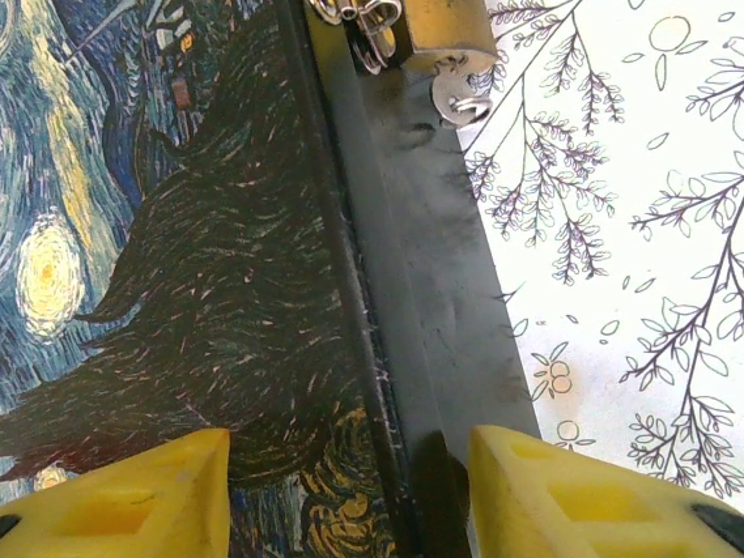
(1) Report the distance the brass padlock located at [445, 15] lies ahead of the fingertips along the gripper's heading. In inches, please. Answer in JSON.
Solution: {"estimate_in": 2.0}
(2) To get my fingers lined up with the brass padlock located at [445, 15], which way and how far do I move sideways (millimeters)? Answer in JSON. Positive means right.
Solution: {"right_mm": 19}
